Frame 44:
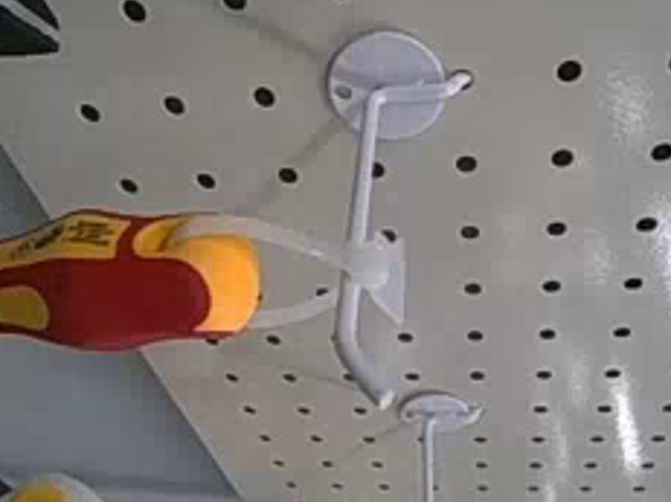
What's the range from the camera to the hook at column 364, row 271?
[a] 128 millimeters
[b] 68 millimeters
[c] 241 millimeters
a
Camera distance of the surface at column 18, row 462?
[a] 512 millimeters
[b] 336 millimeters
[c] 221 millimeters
a
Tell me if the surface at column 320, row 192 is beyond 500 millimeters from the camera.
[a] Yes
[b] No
b
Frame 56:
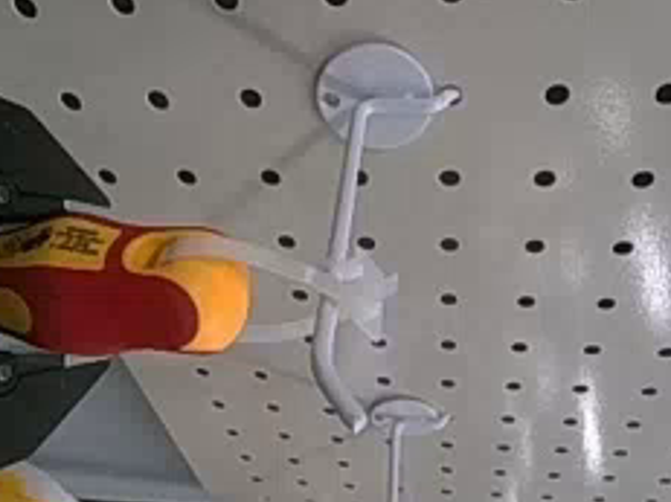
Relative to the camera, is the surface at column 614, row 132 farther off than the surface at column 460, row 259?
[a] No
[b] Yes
a
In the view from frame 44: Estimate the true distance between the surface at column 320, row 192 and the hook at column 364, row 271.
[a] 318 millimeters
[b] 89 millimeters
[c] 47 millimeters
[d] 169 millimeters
b
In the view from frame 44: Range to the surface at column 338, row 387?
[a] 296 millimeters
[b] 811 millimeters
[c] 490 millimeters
a
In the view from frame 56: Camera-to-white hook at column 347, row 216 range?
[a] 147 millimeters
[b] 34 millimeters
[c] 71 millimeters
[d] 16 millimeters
a
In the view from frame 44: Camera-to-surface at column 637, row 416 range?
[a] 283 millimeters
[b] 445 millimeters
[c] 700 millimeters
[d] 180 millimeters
a
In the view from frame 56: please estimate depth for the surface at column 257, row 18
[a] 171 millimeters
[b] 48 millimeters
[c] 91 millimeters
a
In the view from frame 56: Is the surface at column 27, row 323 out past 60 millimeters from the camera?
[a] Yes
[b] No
a
